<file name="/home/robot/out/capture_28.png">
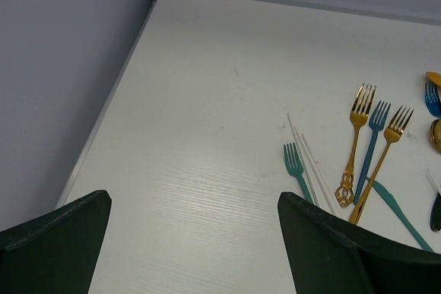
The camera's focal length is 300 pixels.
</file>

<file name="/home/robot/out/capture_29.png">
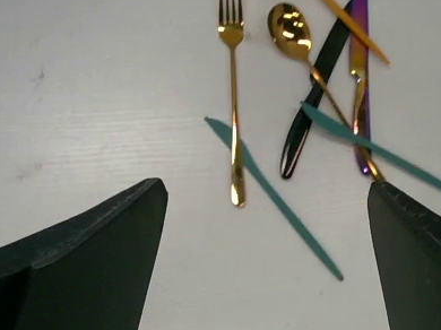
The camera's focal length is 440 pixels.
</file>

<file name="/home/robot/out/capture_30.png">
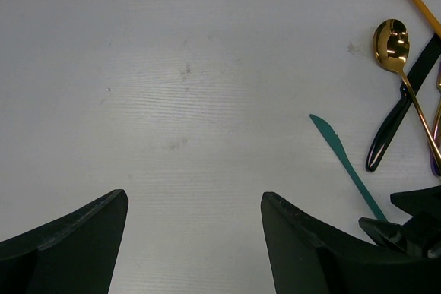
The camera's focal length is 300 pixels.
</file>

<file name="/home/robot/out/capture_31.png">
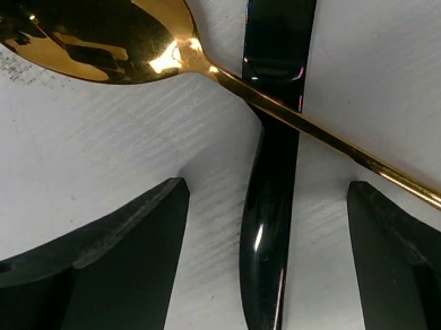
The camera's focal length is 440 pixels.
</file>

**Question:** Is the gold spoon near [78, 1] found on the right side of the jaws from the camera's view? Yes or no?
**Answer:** No

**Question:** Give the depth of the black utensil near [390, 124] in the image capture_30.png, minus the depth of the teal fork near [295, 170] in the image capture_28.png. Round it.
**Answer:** -4 inches

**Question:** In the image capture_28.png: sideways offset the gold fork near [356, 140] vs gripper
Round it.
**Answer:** Right by 9 inches

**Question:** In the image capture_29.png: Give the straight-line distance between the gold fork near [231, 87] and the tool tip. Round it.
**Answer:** ~11 inches

